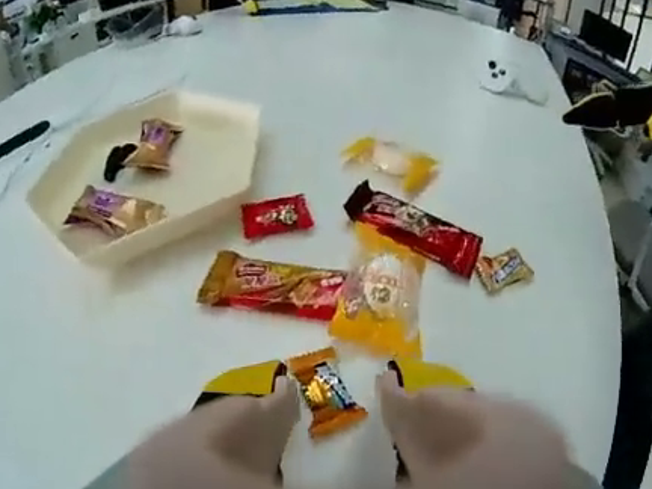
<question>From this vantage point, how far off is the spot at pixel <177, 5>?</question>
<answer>Roughly 312.5cm from the viewpoint.</answer>
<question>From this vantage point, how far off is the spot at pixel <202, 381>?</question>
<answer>Roughly 13.9cm from the viewpoint.</answer>
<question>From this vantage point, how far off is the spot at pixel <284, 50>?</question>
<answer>Roughly 48.2cm from the viewpoint.</answer>
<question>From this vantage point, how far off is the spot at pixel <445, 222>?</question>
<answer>Roughly 20.2cm from the viewpoint.</answer>
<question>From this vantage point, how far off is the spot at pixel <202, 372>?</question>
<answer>Roughly 14.2cm from the viewpoint.</answer>
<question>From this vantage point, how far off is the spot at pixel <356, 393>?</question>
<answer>Roughly 14.1cm from the viewpoint.</answer>
